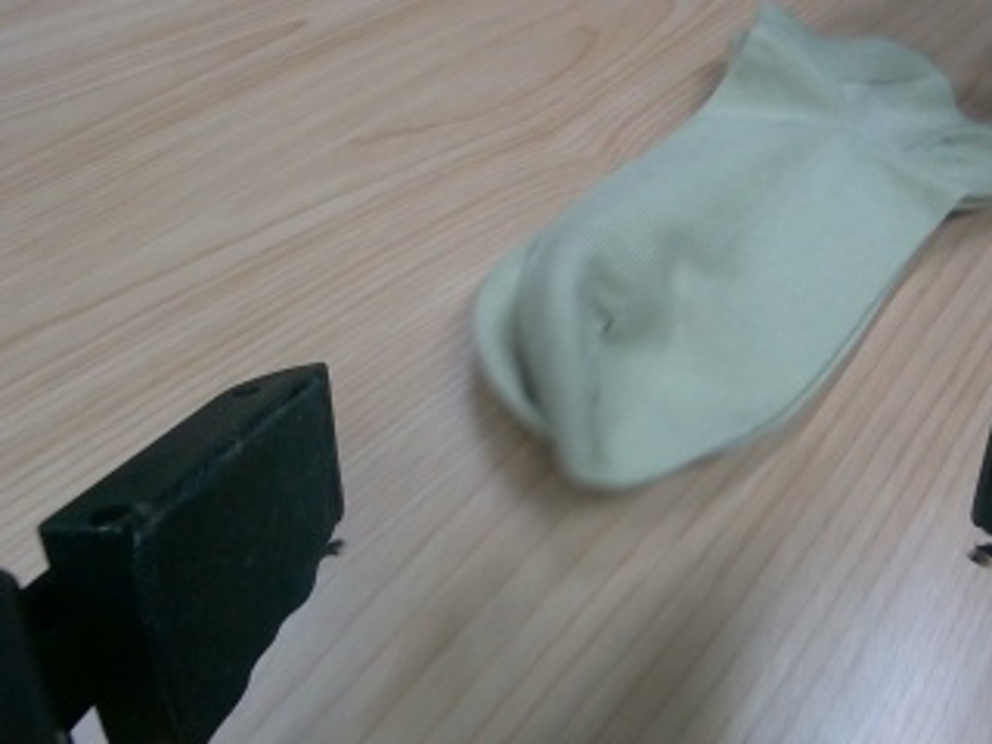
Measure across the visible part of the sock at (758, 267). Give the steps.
Physical span ~ 7.6 cm
Endpoints: (647, 153), (846, 357)
Apparent span = sqrt((846 - 647)**2 + (357 - 153)**2) = 285 px
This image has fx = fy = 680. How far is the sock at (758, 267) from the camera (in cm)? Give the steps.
Distance from the camera = focal length * physical span / apparent span = 680 * 7.6 / 285 = 18.1 cm
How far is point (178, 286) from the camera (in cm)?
15.6
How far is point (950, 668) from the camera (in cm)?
13.0
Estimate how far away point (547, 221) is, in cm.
18.4
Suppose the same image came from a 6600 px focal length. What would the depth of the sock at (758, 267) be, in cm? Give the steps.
Distance from the camera = focal length * physical span / apparent span = 6600 * 7.6 / 285 = 176.0 cm
